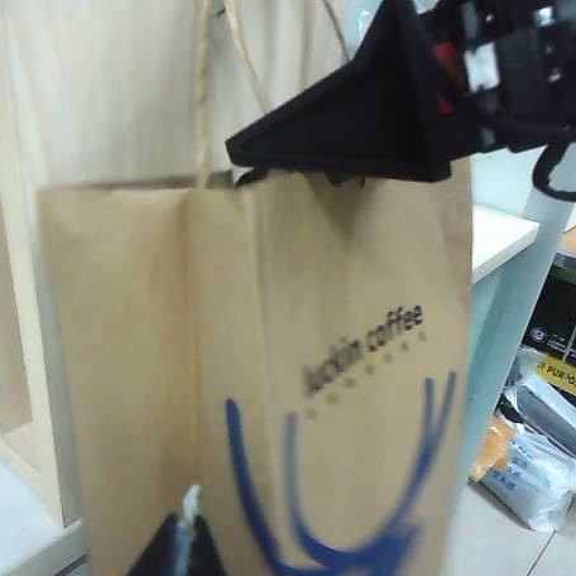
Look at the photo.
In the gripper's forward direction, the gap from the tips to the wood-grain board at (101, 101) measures 15.7 centimetres.
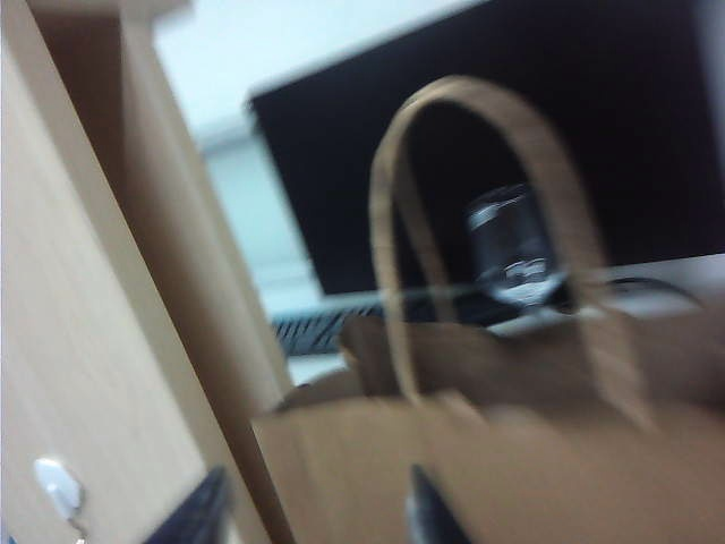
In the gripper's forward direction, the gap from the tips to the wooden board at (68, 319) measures 10.8 centimetres.
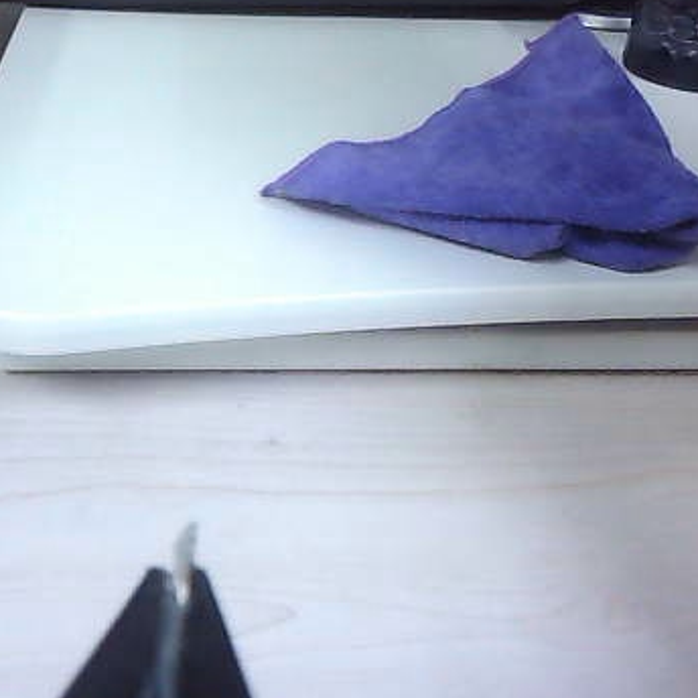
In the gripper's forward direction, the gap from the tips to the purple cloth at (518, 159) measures 27.4 centimetres.
